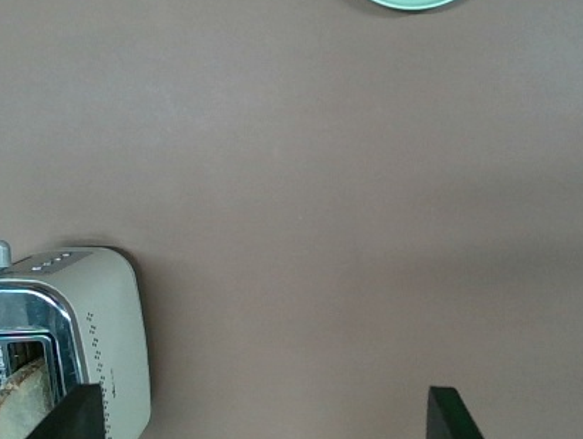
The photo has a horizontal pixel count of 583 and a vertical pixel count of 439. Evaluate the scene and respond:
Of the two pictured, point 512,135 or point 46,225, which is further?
point 46,225

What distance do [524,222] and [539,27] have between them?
0.220 m

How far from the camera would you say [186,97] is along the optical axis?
2.111 ft

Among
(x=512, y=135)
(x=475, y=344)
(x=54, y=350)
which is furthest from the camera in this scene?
(x=475, y=344)

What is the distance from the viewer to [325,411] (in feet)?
2.270

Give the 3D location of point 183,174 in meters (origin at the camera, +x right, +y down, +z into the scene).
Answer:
(-0.129, -0.054, 0.658)

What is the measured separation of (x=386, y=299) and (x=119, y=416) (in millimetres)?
329

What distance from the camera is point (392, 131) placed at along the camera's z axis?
63.2cm

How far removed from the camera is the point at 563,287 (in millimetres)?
645

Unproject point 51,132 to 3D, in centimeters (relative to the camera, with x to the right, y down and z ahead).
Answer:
(-28.8, -10.4, 66.2)

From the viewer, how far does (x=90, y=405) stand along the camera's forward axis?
0.145m

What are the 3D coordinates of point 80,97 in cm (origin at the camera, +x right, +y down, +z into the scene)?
(-25.1, -14.5, 65.3)

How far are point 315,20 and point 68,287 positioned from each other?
389 millimetres

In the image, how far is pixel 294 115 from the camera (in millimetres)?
637

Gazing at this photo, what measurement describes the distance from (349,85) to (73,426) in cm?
54.7

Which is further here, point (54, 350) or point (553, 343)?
point (553, 343)

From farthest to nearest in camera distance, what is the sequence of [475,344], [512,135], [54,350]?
[475,344]
[512,135]
[54,350]

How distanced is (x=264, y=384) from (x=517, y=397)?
312mm

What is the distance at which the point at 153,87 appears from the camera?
0.645 meters

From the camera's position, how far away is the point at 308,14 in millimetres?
619

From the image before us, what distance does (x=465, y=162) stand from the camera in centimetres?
63.1

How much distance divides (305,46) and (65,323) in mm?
387

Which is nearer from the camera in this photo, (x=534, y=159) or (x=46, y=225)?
(x=534, y=159)
